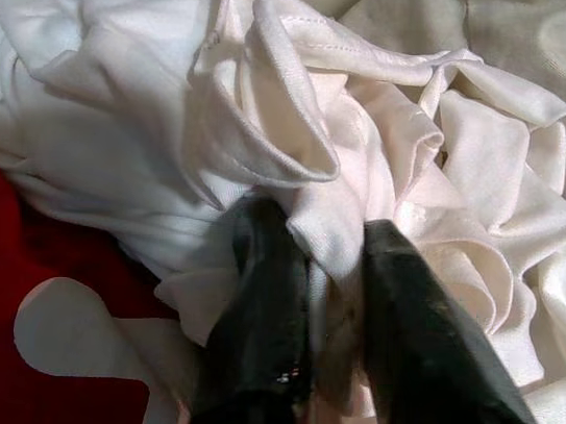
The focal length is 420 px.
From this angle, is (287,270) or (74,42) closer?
(287,270)

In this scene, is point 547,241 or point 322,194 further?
point 547,241

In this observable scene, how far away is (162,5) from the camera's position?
107 mm

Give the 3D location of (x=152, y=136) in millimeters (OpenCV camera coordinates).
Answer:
(-31, -18, 99)

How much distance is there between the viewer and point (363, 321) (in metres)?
0.075

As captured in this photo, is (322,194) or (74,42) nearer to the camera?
(322,194)

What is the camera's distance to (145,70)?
9.7 cm

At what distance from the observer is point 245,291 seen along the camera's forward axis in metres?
0.066

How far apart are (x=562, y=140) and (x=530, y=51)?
0.063 m

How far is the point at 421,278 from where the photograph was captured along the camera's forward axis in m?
0.069

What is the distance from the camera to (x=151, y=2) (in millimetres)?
108

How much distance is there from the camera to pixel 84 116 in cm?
10.9

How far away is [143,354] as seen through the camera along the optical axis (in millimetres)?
103

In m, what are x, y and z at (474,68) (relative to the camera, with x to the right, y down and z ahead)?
(0.062, -0.046, 0.135)

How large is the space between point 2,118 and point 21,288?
5.3cm

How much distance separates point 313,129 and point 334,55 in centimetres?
3.2

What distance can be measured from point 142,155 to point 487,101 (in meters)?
0.107

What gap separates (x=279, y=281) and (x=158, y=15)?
0.255ft

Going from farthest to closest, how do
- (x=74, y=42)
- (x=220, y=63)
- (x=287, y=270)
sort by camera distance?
1. (x=74, y=42)
2. (x=220, y=63)
3. (x=287, y=270)

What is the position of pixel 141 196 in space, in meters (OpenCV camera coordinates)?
(-0.035, -0.004, 0.106)

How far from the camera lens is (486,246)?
10.4cm

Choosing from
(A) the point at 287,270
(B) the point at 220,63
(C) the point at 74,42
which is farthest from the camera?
(C) the point at 74,42

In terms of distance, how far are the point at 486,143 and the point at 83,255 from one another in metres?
0.120
